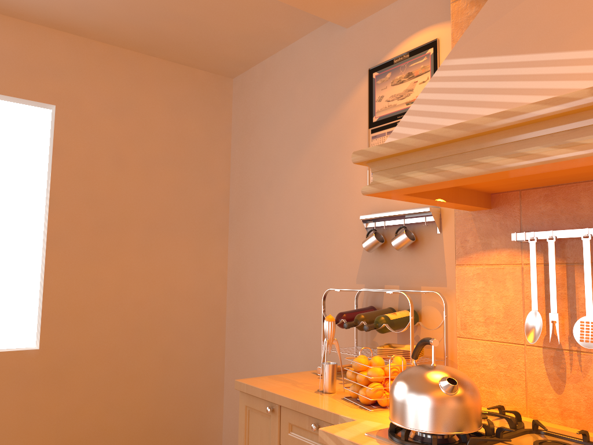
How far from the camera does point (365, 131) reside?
2.52 m

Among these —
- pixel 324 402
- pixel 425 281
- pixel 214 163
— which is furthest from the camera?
pixel 214 163

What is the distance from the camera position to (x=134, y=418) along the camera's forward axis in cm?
305

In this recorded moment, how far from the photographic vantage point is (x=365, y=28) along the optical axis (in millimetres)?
2570

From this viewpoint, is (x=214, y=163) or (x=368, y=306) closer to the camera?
(x=368, y=306)

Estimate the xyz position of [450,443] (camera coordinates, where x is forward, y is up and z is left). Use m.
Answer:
(1.32, -0.57, -0.40)

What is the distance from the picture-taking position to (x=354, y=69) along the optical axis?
261 cm

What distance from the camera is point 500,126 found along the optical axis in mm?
1146

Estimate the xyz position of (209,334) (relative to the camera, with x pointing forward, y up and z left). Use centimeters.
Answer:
(339, -74, 57)

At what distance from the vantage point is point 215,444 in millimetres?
3350

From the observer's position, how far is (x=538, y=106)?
3.52ft

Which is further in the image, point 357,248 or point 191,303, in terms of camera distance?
point 191,303

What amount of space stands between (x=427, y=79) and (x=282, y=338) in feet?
5.24

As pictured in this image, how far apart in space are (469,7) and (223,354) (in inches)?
99.9

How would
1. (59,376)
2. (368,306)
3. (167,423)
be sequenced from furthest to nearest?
(167,423)
(59,376)
(368,306)

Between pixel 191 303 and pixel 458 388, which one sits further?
pixel 191 303

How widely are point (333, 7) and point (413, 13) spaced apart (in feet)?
1.30

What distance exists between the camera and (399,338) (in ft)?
7.34

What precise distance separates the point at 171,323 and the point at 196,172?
3.25 ft

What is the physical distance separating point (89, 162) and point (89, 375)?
123 centimetres

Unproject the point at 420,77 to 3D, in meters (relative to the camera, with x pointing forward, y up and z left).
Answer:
(2.26, 0.64, -0.54)

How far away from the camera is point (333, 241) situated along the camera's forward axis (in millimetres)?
2639

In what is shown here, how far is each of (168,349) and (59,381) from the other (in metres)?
0.64
